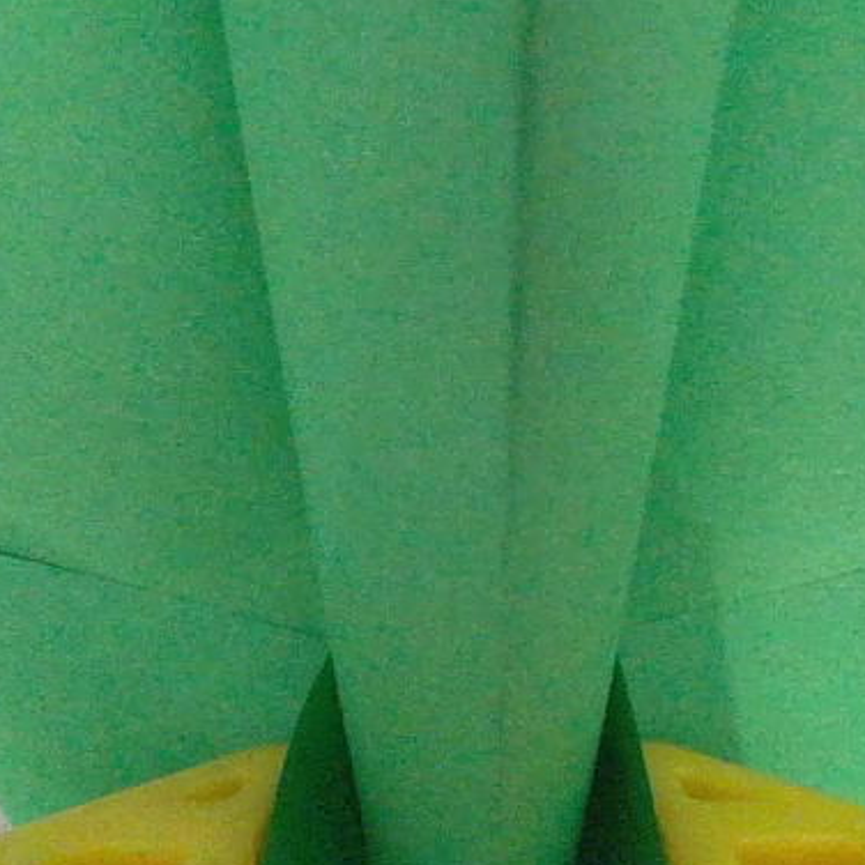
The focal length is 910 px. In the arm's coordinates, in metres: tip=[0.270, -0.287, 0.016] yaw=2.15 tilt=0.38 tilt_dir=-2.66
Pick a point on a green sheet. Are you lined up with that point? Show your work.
Green sheet: pixel (472, 304)
Spot straight below the gripper: (458, 796)
Error right in the image ≈ 0.000 m
Error up in the image ≈ 0.046 m
Image right, in the arm's axes = (cos(yaw), sin(yaw)) = (cos(2.15), sin(2.15)) = (-0.547, 0.837)
Image up, in the arm's axes = (-sin(yaw), cos(yaw)) = (-0.837, -0.547)
Move = error right × image right + error up × image up = 0.000 × (-0.547, 0.837) + 0.046 × (-0.837, -0.547) = (-0.039, -0.025) m
Goal = tip + move = (0.270, -0.287) + (-0.039, -0.025) = (0.231, -0.312) m
Length of the move = √((-0.039)² + (-0.025)²) = 0.046 m
Lined up (within 0.02 m)? 0.046 ≥ 0.02, so no
